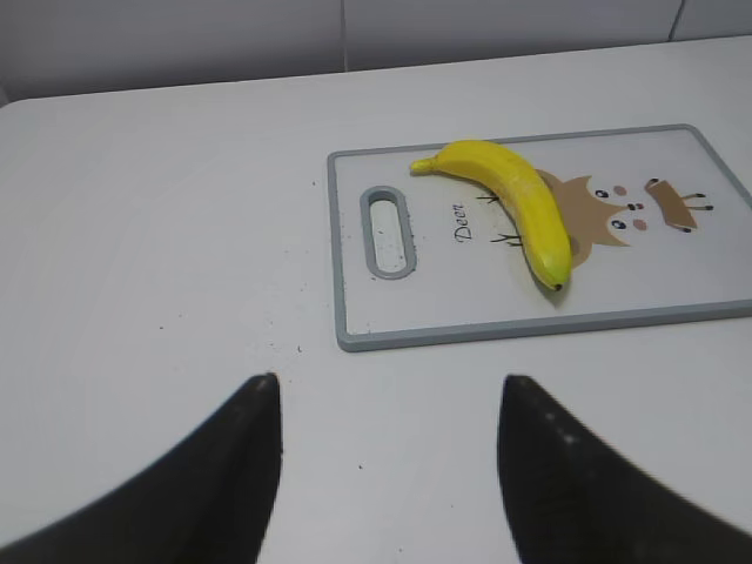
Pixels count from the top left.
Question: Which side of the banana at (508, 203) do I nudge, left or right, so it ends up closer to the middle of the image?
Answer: right

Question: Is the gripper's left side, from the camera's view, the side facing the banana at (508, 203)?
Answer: no

